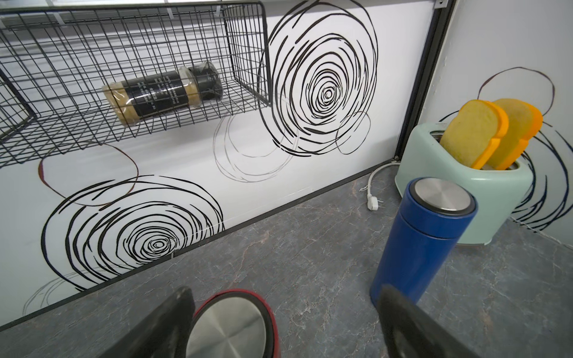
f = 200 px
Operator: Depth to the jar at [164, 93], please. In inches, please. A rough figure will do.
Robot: About 8in.
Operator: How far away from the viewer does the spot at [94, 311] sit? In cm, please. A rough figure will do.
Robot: 37cm.
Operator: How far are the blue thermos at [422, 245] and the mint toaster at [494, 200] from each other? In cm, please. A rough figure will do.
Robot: The distance is about 22cm.
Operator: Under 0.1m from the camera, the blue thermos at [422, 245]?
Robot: No
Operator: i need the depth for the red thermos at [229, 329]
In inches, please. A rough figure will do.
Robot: 5in.
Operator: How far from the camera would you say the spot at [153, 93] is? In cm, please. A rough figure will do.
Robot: That's 20cm.
